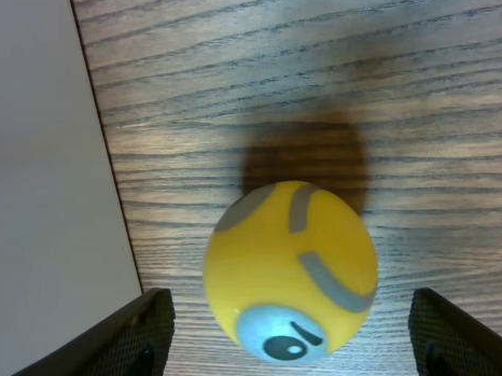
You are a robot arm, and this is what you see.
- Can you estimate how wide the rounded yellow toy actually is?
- 5 centimeters or so.
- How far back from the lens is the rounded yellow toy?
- 9 centimeters or so.
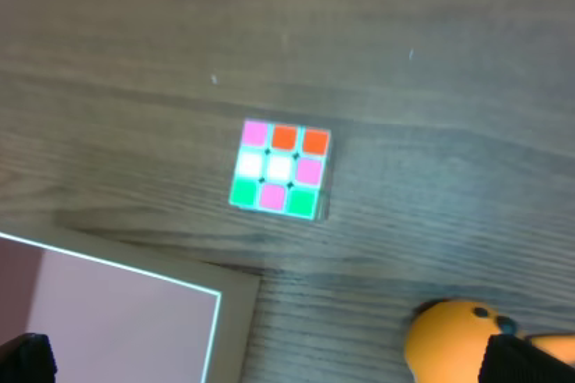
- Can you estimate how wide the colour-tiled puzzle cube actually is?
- 6 centimeters or so.
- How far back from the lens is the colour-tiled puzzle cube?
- 28 centimeters or so.
